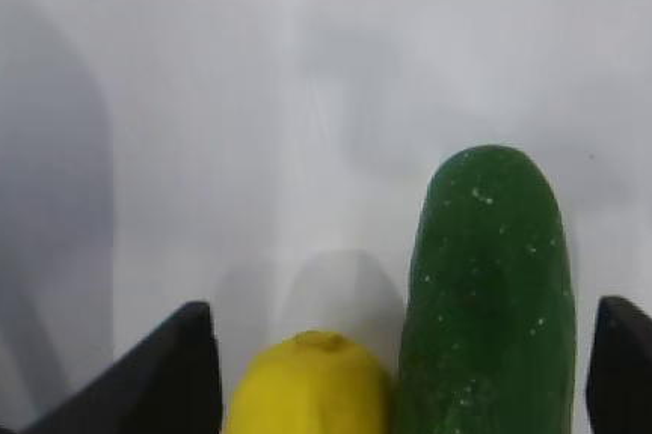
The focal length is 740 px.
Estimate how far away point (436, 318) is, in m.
0.169
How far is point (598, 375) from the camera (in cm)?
11.2
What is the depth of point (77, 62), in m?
0.271
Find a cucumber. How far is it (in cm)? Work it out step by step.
Pixel: (485, 389)
Opposite edges: (399, 361), (572, 378)
Size in the image = sqrt((572 - 399)^2 + (378 - 361)^2) = 174 px
True size: about 4.0 cm
Distance from the camera = focal length * true size / size in the image = 740 * 4.0 / 174 = 17.0 cm
